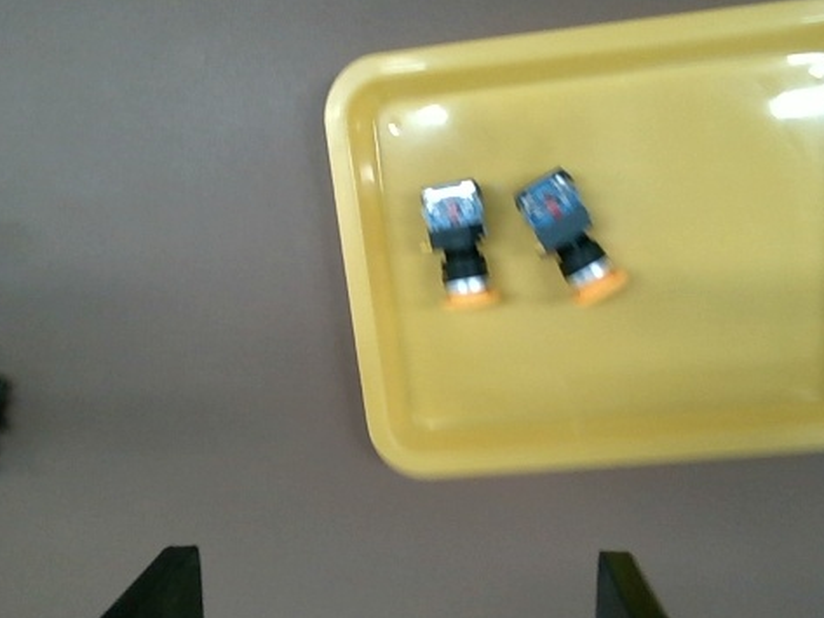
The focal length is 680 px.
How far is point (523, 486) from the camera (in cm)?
47.0
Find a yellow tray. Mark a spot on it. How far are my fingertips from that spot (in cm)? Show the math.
Where the fingertips would meet: pixel (406, 566), depth ~ 16.4 cm
Yellow tray: pixel (734, 140), depth ~ 41.3 cm
Forward = object depth - fingertip depth = 41.3 - 16.4 = 24.9 cm
Right of the fingertips ~ 18.6 cm
Down from the fingertips ~ -17.1 cm
Total distance = sqrt(forward**2 + right**2 + down**2) = sqrt(24.9**2 + 18.6**2 + (-17.1)**2) = 35.5 cm
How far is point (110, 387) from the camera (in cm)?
48.1
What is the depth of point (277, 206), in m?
0.45
